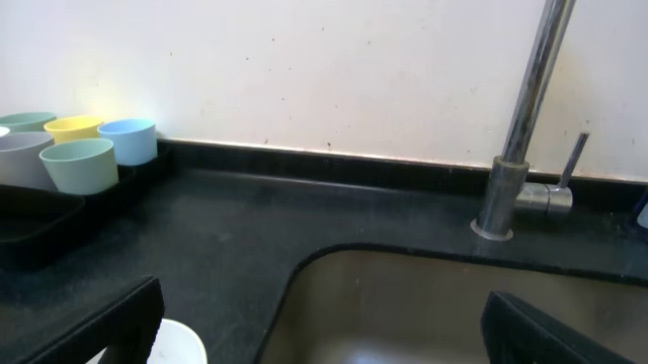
Question: Is the black tray near x=34, y=241 still farther away than 4 in along the line the tool tip is pointing?
Answer: yes

Question: left or right for the tap near x=511, y=193
Answer: right

Question: For alignment with the black tray near x=34, y=241, would you move the gripper left or right?
Answer: left

Question: Side of the green cup near x=79, y=162 with respect to the end effector: left or right?
Answer: left

